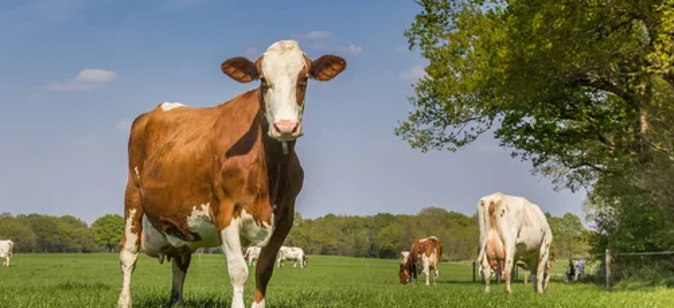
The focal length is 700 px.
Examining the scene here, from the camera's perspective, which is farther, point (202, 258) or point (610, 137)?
point (202, 258)

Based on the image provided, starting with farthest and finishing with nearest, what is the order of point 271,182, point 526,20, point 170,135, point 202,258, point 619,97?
point 202,258
point 619,97
point 526,20
point 170,135
point 271,182

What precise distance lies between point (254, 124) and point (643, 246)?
2326 centimetres

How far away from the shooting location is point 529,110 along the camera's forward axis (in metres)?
28.5

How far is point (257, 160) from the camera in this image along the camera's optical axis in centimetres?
682

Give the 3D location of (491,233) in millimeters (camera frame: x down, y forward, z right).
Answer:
(1926, 16953, 3750)

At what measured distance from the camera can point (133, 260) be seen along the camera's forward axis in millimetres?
8409

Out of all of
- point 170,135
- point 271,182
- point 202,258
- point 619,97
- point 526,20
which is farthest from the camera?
point 202,258

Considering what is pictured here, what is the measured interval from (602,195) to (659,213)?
4678mm

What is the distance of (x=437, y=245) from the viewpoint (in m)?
33.0

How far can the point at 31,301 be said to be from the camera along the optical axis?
9.03 metres

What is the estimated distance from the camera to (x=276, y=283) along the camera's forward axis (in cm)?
2513

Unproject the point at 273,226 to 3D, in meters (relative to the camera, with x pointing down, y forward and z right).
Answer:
(0.72, 6.89, -0.63)

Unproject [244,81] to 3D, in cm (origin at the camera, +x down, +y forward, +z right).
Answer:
(-73, 699, -93)

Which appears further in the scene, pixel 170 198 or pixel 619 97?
pixel 619 97

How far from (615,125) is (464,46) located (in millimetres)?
6929

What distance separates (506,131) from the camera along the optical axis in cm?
2968

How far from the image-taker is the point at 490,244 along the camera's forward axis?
1695cm

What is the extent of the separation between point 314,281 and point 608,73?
13116 millimetres

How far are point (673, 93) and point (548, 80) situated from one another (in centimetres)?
477

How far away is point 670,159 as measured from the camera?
2426cm

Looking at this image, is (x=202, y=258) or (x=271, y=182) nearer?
(x=271, y=182)

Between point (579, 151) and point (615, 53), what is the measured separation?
10.2m
